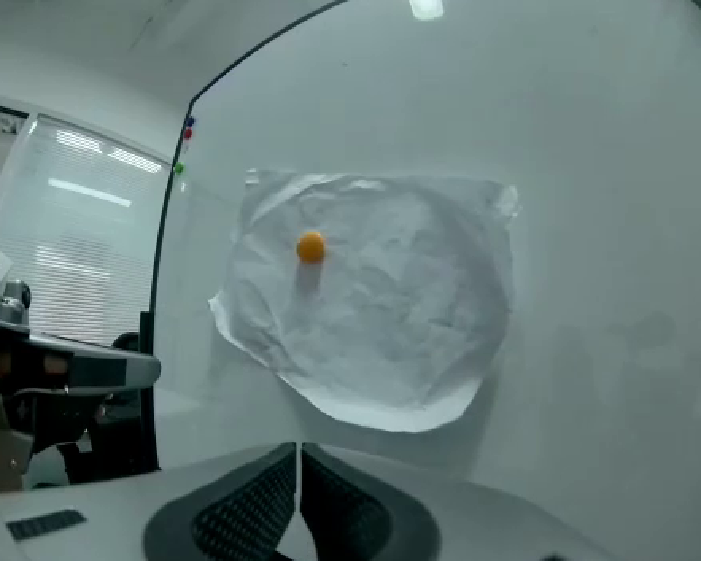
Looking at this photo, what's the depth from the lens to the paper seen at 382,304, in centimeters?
Roughly 19.2 cm.

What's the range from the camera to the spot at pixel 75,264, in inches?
Roughly 33.4 in.

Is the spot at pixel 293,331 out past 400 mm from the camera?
No.

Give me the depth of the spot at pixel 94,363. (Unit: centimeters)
Roughly 9.0 cm.

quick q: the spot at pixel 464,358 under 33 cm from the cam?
Yes.

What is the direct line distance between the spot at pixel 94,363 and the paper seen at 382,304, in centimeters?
Roughly 20.9 cm.

